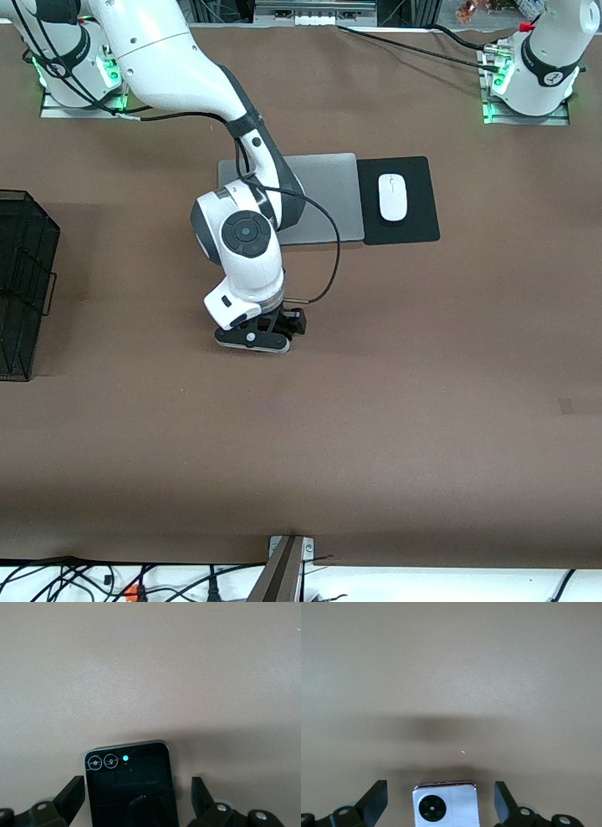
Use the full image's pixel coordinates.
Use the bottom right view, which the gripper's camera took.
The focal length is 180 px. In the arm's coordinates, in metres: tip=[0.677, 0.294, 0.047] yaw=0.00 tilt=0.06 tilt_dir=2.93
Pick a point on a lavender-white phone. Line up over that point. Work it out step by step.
Lavender-white phone: pixel (445, 806)
Where the gripper would land: (447, 764)
Offset right in the picture ~ -0.001 m
Offset up in the picture ~ -0.042 m
Picture right, in the arm's axes = (cos(yaw), sin(yaw)) = (cos(0.00), sin(0.00)) = (1.000, 0.000)
Picture up, in the arm's axes = (-sin(yaw), cos(yaw)) = (0.000, 1.000)
Move = offset right * picture right + offset up * picture up = -0.001 * (1.000, 0.000) + (-0.042) * (0.000, 1.000) = (-0.001, -0.042) m
Target = tip + move = (0.677, 0.294) + (-0.001, -0.042) = (0.676, 0.252) m
Length of the move = sqrt((-0.001)**2 + (-0.042)**2) = 0.042 m
Lined up already (within 0.02 m)? 0.042 >= 0.02, so no
